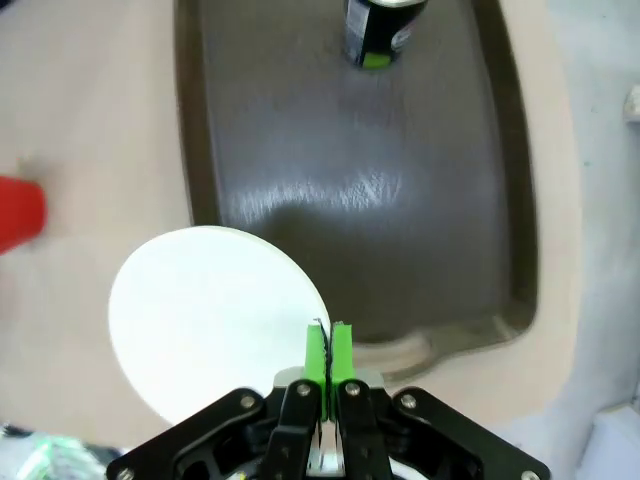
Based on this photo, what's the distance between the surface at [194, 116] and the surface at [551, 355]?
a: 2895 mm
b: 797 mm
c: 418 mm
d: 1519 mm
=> c
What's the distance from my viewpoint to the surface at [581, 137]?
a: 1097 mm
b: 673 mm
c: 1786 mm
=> a
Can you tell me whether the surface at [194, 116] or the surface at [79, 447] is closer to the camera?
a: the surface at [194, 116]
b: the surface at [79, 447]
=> a
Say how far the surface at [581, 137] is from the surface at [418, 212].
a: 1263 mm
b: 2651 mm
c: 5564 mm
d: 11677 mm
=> a
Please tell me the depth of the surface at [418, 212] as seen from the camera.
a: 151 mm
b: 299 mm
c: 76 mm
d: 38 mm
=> b
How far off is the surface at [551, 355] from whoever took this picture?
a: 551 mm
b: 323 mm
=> b
